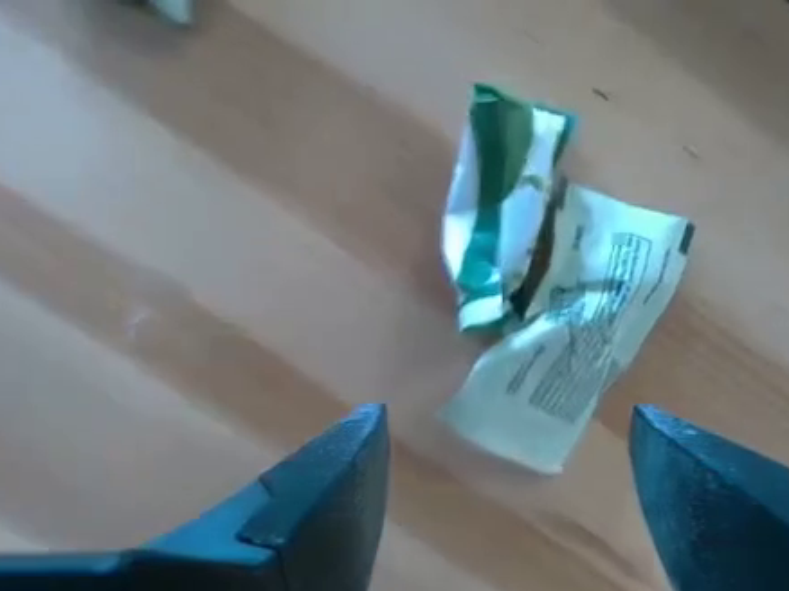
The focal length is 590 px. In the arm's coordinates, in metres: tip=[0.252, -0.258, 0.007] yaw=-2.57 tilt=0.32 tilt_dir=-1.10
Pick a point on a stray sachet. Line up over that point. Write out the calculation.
Stray sachet: pixel (514, 141)
Spot straight below the gripper: (509, 414)
Gap right in the picture ≈ -0.001 m
Gap up in the picture ≈ 0.054 m
Picture right, in the arm's axes = (cos(yaw), sin(yaw)) = (cos(-2.57), sin(-2.57)) = (-0.841, -0.541)
Picture up, in the arm's axes = (-sin(yaw), cos(yaw)) = (0.541, -0.841)
Move = gap right · picture right + gap up · picture up = -0.001 · (-0.841, -0.541) + 0.054 · (0.541, -0.841) = (0.030, -0.045) m
Goal = tip + move = (0.252, -0.258) + (0.030, -0.045) = (0.282, -0.303) m
Length of the move = √(0.030² + (-0.045)²) = 0.054 m
Already lined up (within 0.02 m)? 0.054 ≥ 0.02, so no
